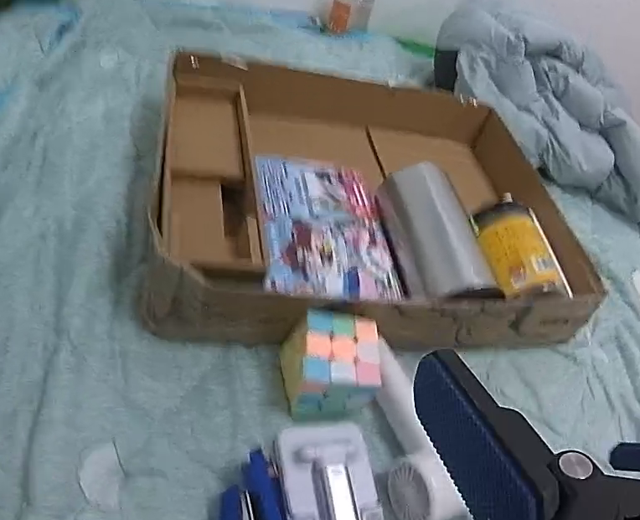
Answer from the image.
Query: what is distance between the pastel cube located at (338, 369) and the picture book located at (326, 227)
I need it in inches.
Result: ~7 in.
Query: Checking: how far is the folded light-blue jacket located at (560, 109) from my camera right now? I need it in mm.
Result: ~799 mm.
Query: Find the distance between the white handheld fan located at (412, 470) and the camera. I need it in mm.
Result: ~363 mm.
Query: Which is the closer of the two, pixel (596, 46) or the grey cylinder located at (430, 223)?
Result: The grey cylinder located at (430, 223).
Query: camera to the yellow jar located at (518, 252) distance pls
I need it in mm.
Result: ~504 mm.
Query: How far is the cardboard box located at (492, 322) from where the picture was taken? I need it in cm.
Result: ~49 cm.
